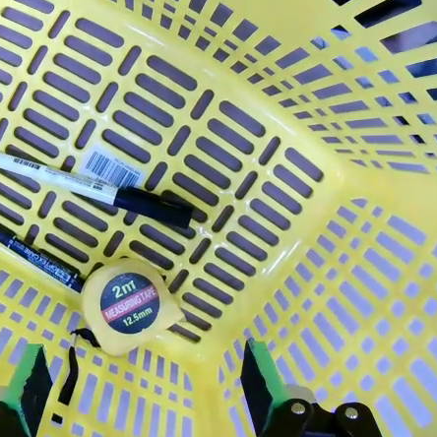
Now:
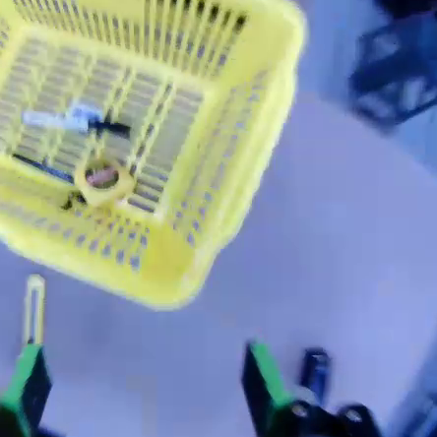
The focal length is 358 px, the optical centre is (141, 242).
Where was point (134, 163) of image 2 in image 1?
[184, 271]
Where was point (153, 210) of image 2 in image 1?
[198, 339]
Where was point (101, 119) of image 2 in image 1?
[141, 182]
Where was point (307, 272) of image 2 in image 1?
hidden
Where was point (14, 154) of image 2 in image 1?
out of view
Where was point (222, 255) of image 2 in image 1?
hidden
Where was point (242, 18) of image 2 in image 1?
out of view
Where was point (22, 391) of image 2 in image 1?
on the gripper
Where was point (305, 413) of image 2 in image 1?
on the gripper
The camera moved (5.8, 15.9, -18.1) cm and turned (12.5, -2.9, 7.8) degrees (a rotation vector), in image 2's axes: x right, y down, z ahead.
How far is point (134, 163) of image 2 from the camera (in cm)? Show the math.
Match in image 1: (184, 271)
Lens distortion: small
Without the rotation = (184, 271) rotated by (-12.5, 2.9, -7.8) degrees = (214, 345)
Shift in y = 345 - 163 = 182 px
Pixels from centre = 345 - 242 = 103 px
Depth = (focal length * move down - pixels from centre * move ahead) / shift = (358 * 15.9 - 103 * (-18.1)) / 182 = (5692.2 - (-1864.3)) / 182 = 7556.5 / 182 = 41.5 cm
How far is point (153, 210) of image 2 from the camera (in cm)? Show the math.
Match in image 1: (198, 339)
Lens distortion: small
Without the rotation = (198, 339) rotated by (-12.5, 2.9, -7.8) degrees = (242, 420)
Shift in y = 420 - 210 = 210 px
Pixels from centre = 420 - 242 = 178 px
Depth = (focal length * move down - pixels from centre * move ahead) / shift = (358 * 15.9 - 178 * (-18.1)) / 210 = (5692.2 - (-3221.8)) / 210 = 8914 / 210 = 42.4 cm
